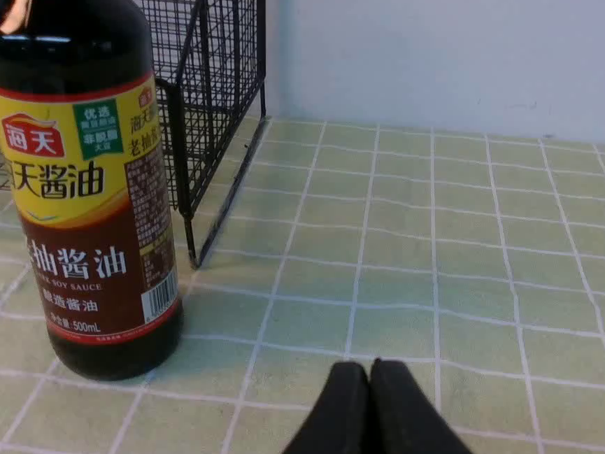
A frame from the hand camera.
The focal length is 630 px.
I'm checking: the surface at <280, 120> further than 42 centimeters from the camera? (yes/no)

yes

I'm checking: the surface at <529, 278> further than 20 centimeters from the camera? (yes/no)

yes

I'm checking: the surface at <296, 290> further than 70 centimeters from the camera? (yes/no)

no

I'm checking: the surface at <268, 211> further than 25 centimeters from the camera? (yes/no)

yes

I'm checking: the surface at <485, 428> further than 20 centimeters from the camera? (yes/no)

yes

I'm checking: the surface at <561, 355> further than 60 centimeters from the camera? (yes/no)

no

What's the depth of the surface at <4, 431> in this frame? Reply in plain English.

The z-distance from the camera to the surface at <4, 431> is 29.7 centimeters.

